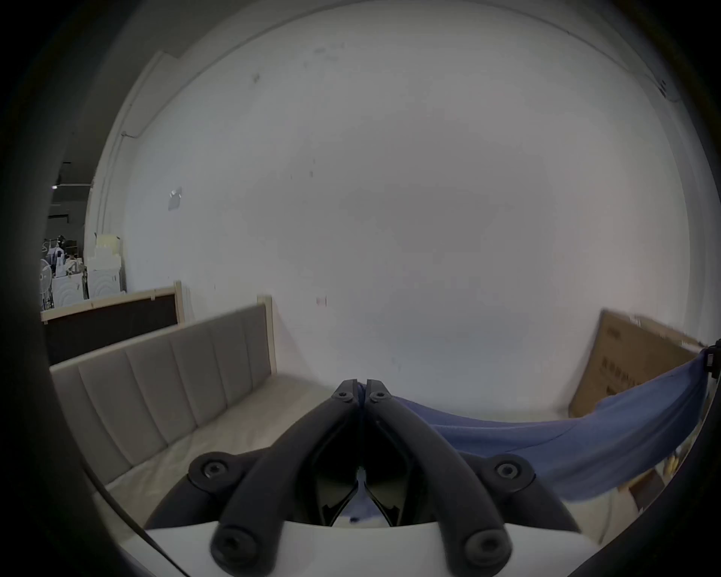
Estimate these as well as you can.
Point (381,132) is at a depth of 27.8 inches.
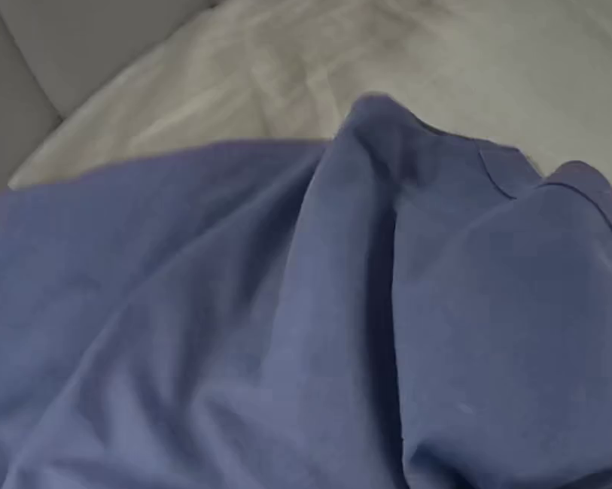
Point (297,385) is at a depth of 4.4 inches.
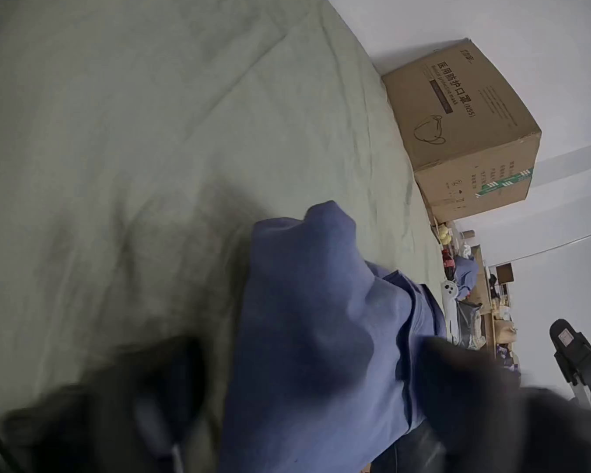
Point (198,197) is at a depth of 4.6 inches.
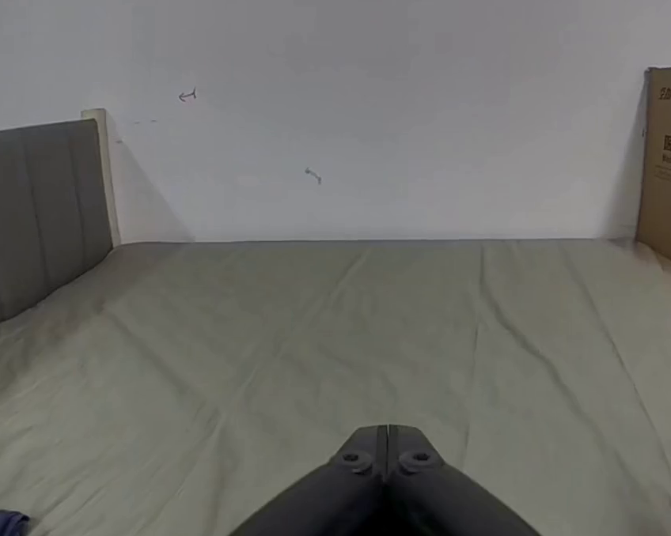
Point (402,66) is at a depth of 40.3 inches.
